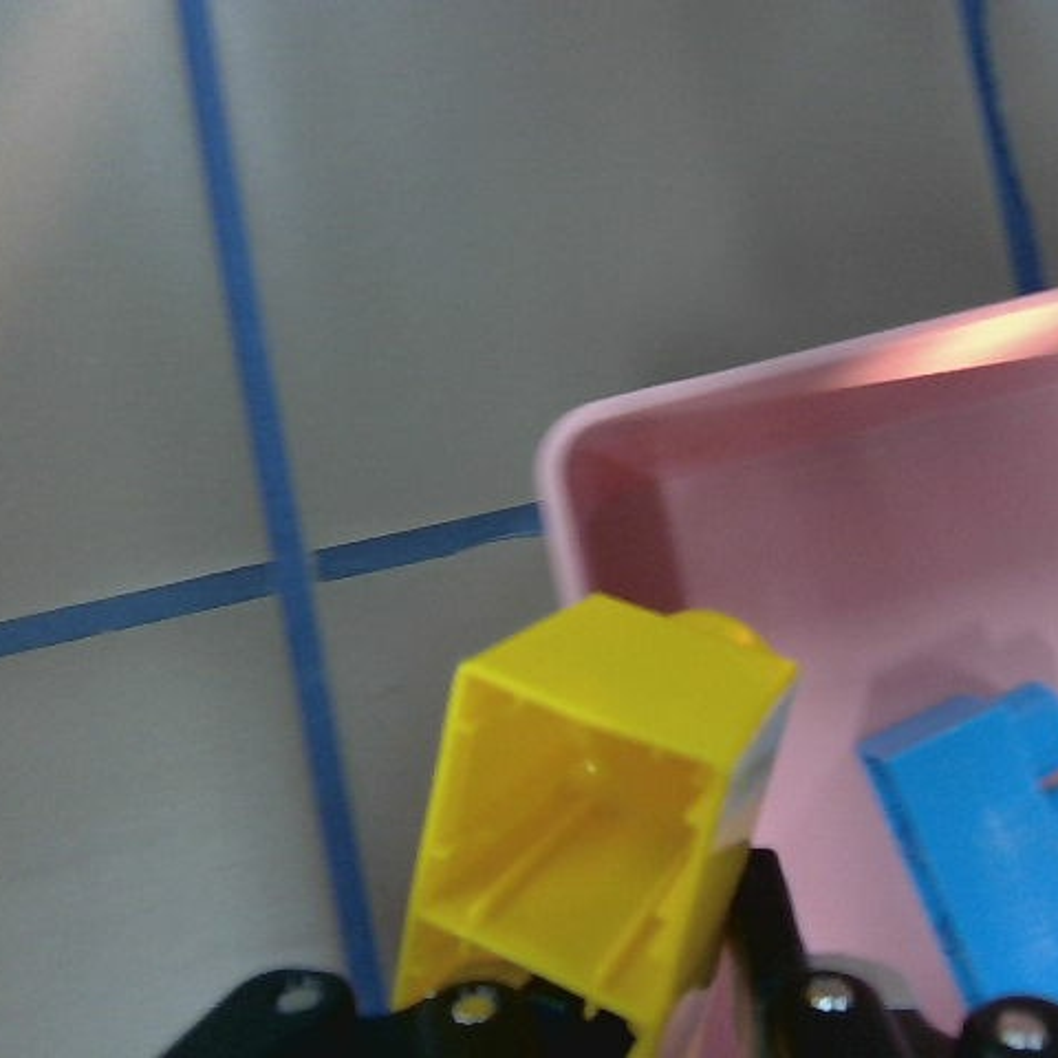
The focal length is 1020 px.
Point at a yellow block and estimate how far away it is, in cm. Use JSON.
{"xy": [607, 904], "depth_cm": 12.9}
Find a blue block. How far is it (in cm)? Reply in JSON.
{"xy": [1003, 849], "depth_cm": 28.4}
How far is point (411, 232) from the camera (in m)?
0.32
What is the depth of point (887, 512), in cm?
32.1
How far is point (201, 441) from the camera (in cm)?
31.3
